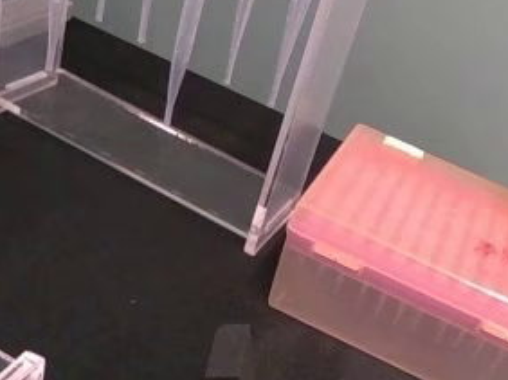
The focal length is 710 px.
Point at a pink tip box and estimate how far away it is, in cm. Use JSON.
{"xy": [418, 262], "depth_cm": 26.3}
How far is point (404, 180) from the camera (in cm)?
30.6
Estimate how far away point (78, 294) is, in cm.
27.0
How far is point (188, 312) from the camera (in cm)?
27.9
